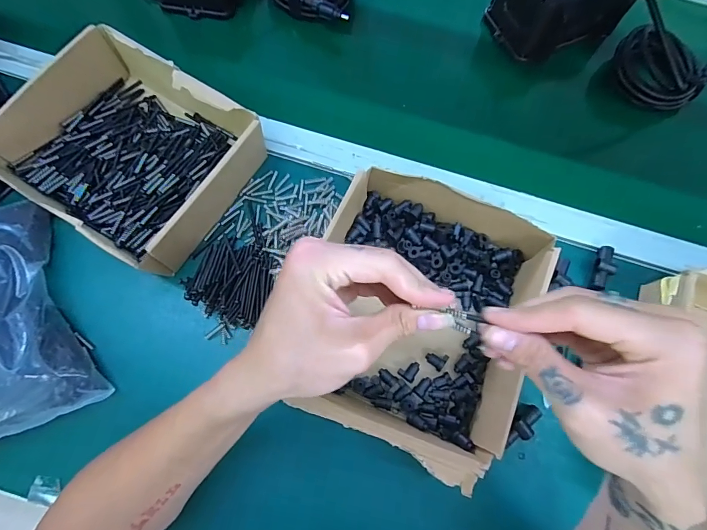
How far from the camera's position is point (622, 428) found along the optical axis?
7.17 inches

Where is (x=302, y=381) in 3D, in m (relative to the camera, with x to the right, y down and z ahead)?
(-0.026, 0.061, 0.205)

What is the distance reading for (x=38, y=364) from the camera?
1.125 ft

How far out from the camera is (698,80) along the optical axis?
49.8cm

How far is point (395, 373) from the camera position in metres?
0.389

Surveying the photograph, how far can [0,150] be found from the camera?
1.273 feet

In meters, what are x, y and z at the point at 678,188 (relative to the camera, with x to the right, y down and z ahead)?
(0.684, -0.161, 0.828)

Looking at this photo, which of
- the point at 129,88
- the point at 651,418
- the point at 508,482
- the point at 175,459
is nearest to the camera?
the point at 651,418

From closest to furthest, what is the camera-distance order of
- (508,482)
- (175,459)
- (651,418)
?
(651,418)
(175,459)
(508,482)

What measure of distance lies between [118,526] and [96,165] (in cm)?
34.1

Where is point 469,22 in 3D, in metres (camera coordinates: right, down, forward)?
(0.170, -0.353, 0.576)

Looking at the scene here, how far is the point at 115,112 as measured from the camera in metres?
0.447

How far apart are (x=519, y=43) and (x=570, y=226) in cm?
25.3

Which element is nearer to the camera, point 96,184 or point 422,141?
point 96,184

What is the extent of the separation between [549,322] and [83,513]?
0.321m

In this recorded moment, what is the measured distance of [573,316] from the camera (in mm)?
191

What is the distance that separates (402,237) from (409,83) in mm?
359

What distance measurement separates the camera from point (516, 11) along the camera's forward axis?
49.1 cm

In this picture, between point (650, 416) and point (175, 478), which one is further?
point (175, 478)

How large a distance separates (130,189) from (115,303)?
0.389ft

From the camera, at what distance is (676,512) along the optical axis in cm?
19.1

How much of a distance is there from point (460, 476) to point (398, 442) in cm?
5.6

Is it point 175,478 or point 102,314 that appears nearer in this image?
point 175,478
